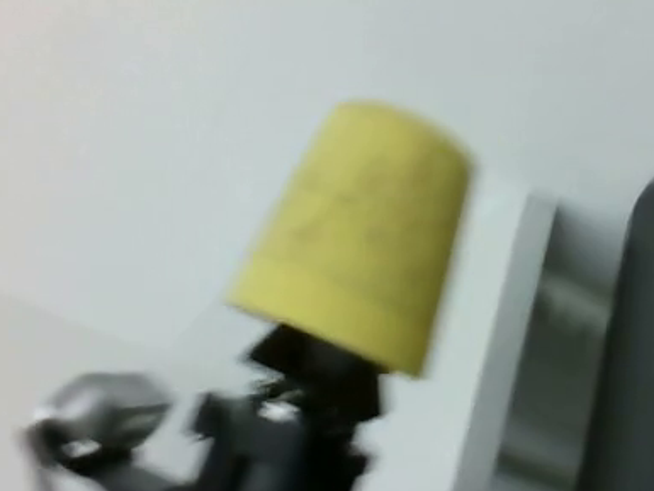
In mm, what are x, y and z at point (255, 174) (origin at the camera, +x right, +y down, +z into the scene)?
(-74, -74, 1076)

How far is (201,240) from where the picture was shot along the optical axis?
4.119 ft

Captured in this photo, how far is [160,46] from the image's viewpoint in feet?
3.096

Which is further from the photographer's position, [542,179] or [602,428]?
[542,179]

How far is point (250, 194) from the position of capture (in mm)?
1119

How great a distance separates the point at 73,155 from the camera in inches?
46.44

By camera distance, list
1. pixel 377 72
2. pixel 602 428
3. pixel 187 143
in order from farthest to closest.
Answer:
pixel 187 143
pixel 377 72
pixel 602 428

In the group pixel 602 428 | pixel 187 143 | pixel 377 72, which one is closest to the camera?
pixel 602 428

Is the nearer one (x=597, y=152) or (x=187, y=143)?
(x=597, y=152)

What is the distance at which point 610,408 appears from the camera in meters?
0.722

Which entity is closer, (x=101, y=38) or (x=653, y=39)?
(x=653, y=39)

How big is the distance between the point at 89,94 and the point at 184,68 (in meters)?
0.145

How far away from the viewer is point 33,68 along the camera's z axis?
105.4cm

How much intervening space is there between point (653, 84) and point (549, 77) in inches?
3.08

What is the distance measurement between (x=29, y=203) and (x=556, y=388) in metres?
0.725

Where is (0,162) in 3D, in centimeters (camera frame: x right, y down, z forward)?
(-38.6, -9.7, 125.7)

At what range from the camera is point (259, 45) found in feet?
2.907

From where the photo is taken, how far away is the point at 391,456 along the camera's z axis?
1015 millimetres

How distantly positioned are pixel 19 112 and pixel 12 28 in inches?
6.04

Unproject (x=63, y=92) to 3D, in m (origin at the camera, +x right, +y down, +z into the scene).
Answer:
(-0.266, -0.154, 1.073)

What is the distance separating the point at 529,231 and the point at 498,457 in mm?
210

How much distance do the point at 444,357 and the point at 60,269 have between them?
70.3 cm

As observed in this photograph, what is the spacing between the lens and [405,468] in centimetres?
96.5
